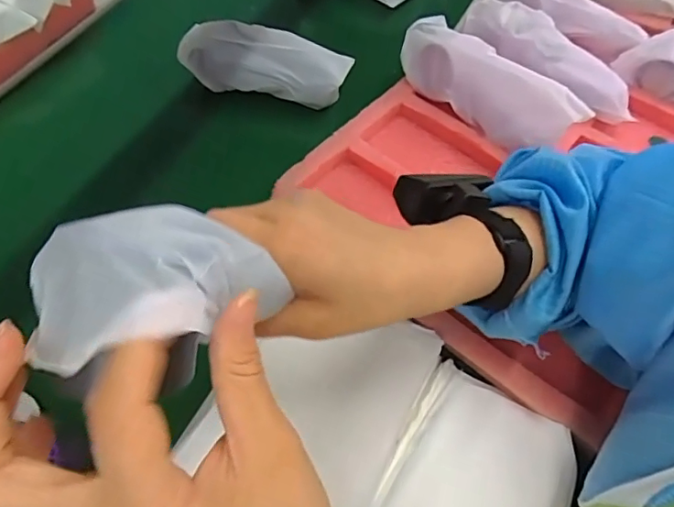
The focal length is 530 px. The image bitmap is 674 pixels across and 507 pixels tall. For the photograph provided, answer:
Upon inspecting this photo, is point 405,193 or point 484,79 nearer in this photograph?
point 405,193

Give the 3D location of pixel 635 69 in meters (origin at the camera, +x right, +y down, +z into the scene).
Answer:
(0.297, -0.183, 0.524)

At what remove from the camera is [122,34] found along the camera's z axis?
640mm

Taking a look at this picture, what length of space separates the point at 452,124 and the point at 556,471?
0.31m

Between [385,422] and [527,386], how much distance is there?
106 millimetres

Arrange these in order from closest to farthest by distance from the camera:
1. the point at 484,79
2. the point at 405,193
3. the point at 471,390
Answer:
the point at 405,193 < the point at 471,390 < the point at 484,79

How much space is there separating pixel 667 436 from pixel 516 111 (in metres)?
0.30

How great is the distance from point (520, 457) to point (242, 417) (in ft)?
0.88

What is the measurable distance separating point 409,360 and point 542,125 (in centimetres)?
24.5

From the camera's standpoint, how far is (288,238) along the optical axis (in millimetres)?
241

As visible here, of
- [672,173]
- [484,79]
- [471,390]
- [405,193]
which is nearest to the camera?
[672,173]

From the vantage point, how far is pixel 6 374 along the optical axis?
167 mm

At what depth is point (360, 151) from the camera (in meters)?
0.49

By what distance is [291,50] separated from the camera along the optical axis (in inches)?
20.91

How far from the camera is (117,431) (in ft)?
0.52

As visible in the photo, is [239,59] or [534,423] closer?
[534,423]

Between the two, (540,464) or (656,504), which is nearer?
(656,504)

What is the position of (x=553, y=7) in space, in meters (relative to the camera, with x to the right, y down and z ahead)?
(0.228, -0.259, 0.551)

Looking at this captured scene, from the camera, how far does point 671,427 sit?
0.26m

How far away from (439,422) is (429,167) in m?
0.23

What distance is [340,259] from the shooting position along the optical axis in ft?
0.83

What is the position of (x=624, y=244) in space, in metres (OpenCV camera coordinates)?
(0.163, -0.005, 0.301)

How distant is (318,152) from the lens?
1.606 feet
